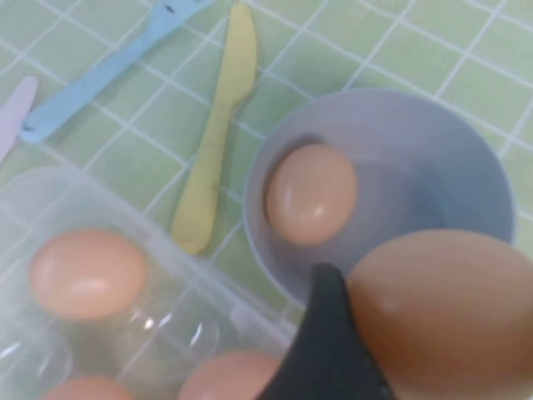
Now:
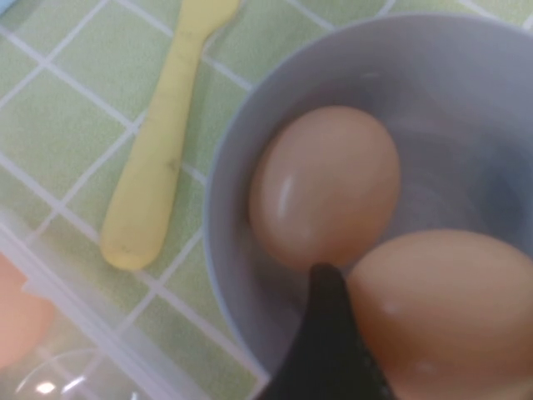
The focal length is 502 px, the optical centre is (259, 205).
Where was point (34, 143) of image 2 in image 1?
[123, 177]
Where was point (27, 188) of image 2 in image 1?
[119, 206]
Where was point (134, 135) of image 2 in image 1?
[188, 170]
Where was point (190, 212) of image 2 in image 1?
[227, 216]
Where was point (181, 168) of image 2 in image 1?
[219, 189]
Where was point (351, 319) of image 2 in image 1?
on the gripper
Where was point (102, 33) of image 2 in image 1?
[164, 106]
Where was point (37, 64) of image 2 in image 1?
[121, 126]
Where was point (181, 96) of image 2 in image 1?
[218, 144]
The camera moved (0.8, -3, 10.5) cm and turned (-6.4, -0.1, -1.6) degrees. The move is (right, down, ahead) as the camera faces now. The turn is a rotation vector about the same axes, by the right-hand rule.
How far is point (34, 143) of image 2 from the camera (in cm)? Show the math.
Same point in image 1: (123, 177)
Lens distortion: small
Without the rotation = (123, 177) rotated by (6.4, 0.1, 1.6) degrees = (124, 116)
Disparity in x = 124 − 34 = 90 px
Pixels from centre = 124 − 259 = -135 px
Depth = (focal length × move right − pixels from centre × move ahead) ÷ disparity = (502 × 0.8 − (-135) × 10.5) ÷ 90 = (401.6 − (-1417.5)) ÷ 90 = 1819.1 ÷ 90 = 20.2 cm
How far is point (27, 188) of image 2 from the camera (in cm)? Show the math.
Same point in image 1: (119, 206)
Lens distortion: small
Without the rotation = (119, 206) rotated by (6.4, 0.1, 1.6) degrees = (120, 146)
Disparity in x = 120 − 27 = 93 px
Pixels from centre = 120 − 259 = -139 px
Depth = (focal length × move right − pixels from centre × move ahead) ÷ disparity = (502 × 0.8 − (-139) × 10.5) ÷ 93 = (401.6 − (-1459.5)) ÷ 93 = 1861.1 ÷ 93 = 20.0 cm
